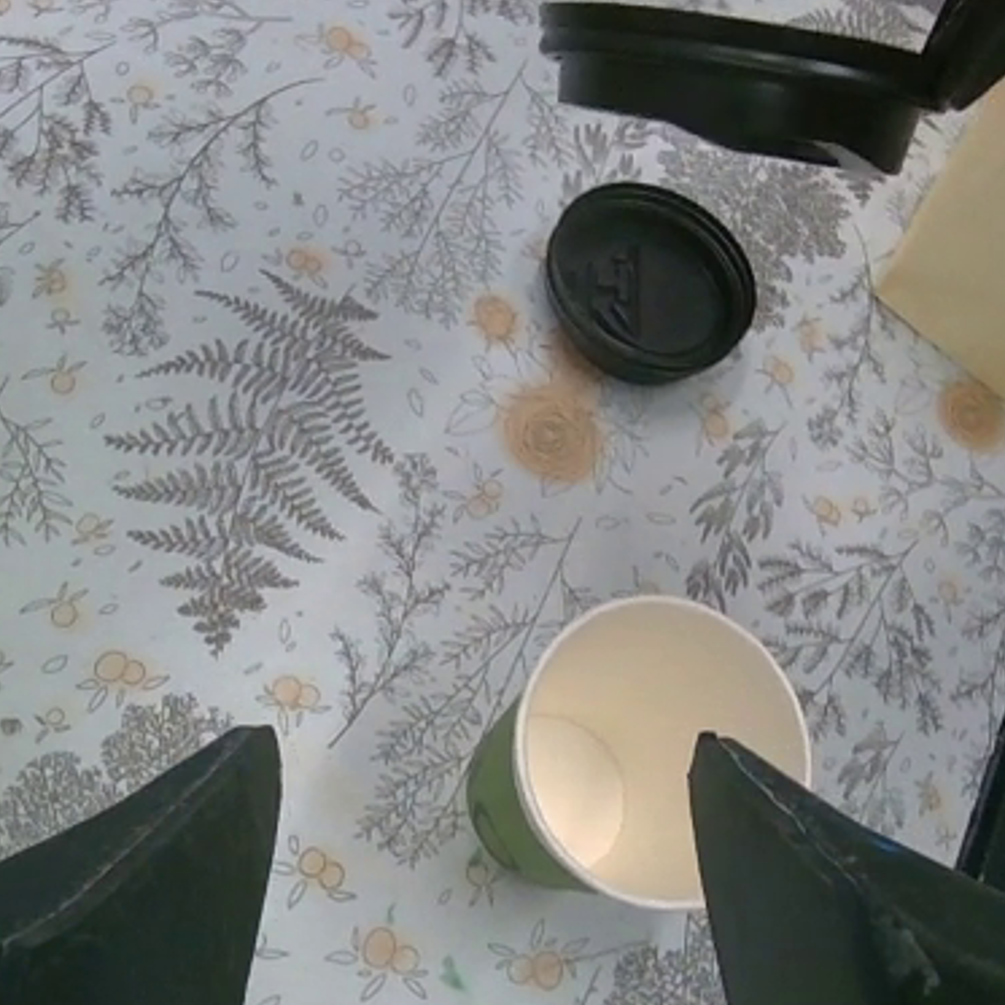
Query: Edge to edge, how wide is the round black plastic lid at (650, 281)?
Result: 9.1 centimeters, roughly.
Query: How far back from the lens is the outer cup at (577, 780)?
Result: The outer cup at (577, 780) sits about 39.5 centimeters away.
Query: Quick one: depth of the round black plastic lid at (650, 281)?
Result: Its depth is about 45.2 centimeters.
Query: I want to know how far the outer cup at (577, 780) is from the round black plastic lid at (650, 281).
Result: They're about 21.6 centimeters apart.
